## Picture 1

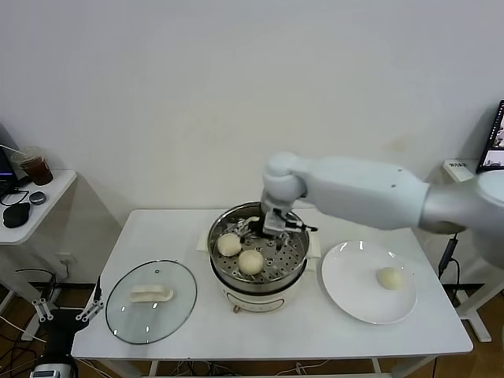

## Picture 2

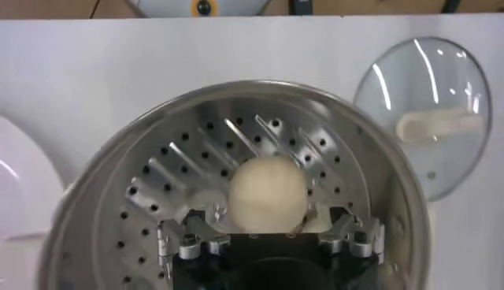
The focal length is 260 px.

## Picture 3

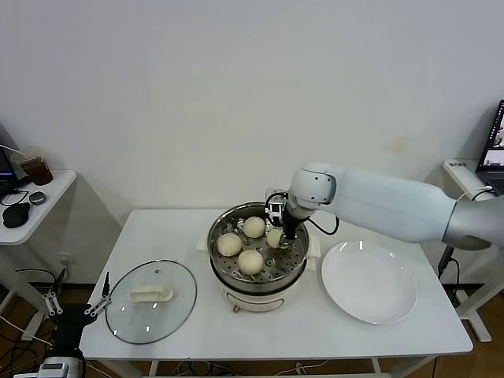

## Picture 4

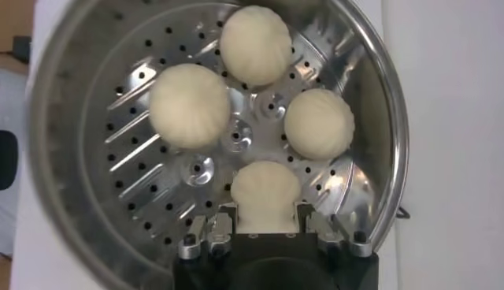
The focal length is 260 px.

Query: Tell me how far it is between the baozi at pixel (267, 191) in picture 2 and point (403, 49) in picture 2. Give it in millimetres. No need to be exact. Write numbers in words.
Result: Three hundred eighty-five millimetres.
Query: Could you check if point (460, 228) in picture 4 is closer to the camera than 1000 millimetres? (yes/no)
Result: Yes.
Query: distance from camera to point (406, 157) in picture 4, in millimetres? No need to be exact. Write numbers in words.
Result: Two hundred twenty-nine millimetres.
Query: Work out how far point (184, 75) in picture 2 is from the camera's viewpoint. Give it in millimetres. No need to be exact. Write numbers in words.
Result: Three hundred sixty-eight millimetres.
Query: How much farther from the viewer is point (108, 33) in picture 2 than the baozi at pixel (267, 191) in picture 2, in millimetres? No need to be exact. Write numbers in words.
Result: One hundred twenty-six millimetres.
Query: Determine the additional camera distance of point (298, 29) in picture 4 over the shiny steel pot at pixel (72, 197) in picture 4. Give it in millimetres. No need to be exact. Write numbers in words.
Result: Ninety-six millimetres.
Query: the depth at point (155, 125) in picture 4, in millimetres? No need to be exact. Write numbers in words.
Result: Two hundred sixteen millimetres.
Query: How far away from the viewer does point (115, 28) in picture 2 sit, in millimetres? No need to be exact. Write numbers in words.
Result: Three hundred forty-three millimetres.
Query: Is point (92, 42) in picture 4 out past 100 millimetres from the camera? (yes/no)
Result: Yes.
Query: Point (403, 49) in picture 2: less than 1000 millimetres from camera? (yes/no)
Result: Yes.
